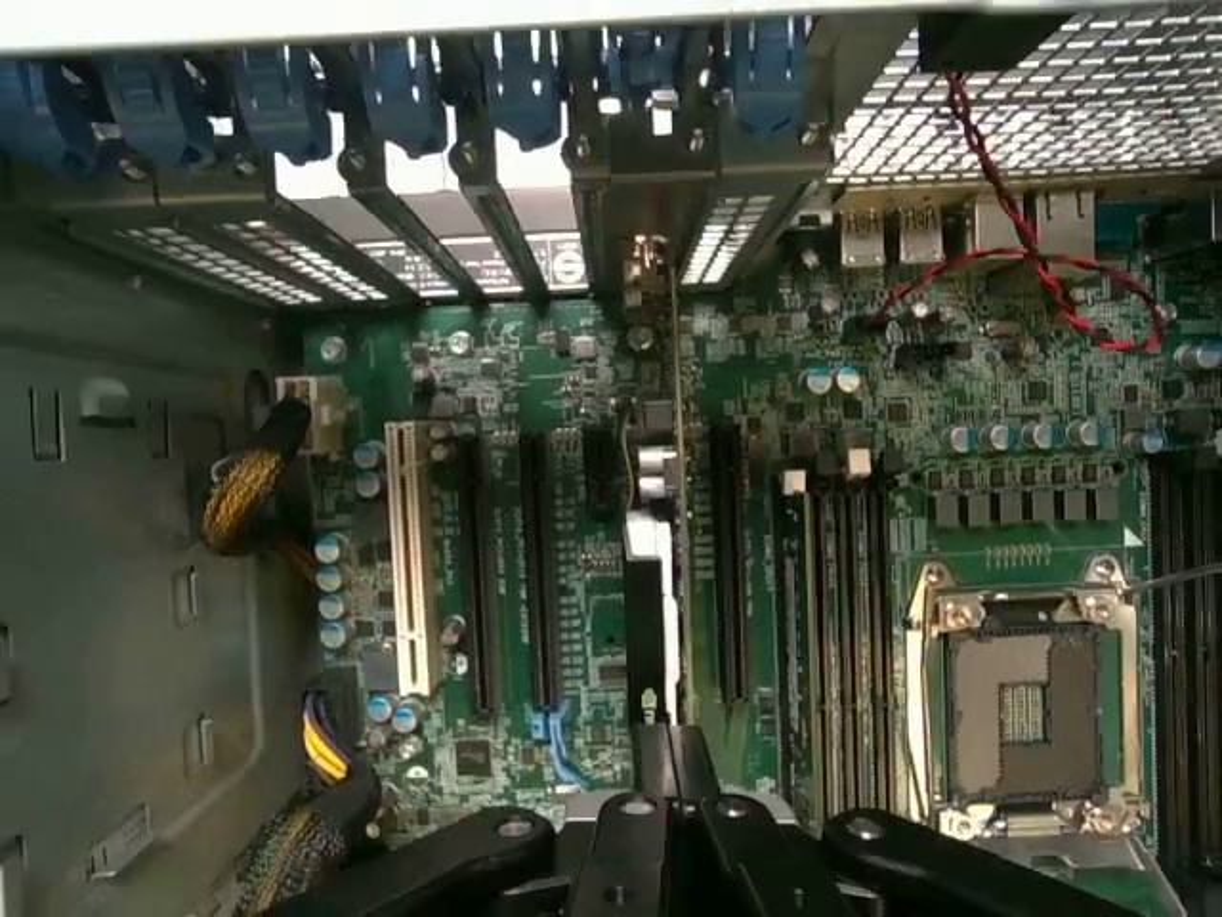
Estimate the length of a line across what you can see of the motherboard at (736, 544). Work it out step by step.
Physical size: about 28.5 cm
Edges: (319, 539), (1207, 551)
Size in pixels = sqrt((1207 - 319)^2 + (551 - 539)^2) = 888 px
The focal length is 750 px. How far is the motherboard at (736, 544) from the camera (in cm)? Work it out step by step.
Depth = focal length * physical size / size in pixels = 750 * 28.5 / 888 = 24.1 cm
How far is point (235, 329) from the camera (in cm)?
21.7
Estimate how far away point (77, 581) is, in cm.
15.0
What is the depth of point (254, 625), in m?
0.220
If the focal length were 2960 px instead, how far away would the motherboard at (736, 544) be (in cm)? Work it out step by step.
Depth = focal length * physical size / size in pixels = 2960 * 28.5 / 888 = 95.0 cm
